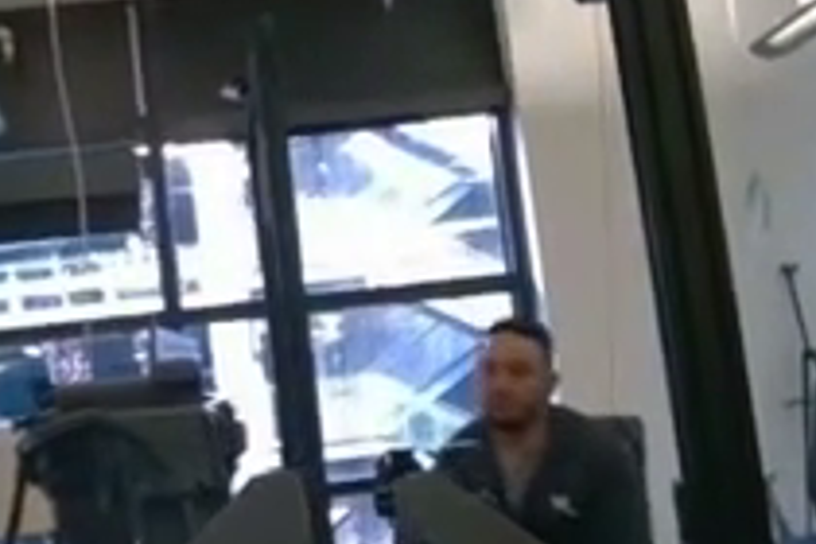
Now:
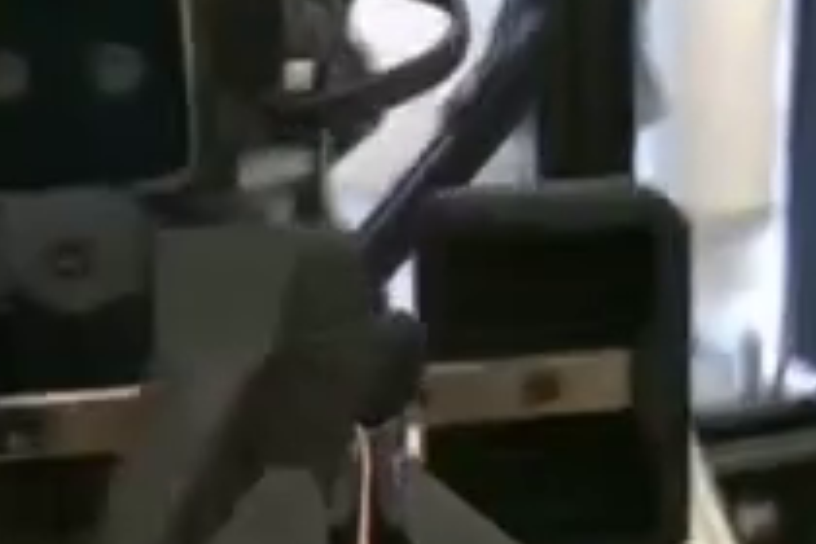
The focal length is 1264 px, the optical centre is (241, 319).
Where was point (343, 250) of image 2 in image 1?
moved
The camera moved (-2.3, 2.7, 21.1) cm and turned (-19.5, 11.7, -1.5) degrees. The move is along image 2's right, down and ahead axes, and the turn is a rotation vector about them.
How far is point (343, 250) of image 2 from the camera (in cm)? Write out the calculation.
Match in image 1: it moved, so can't triangulate
Depth by eye ≈ 18.7 cm
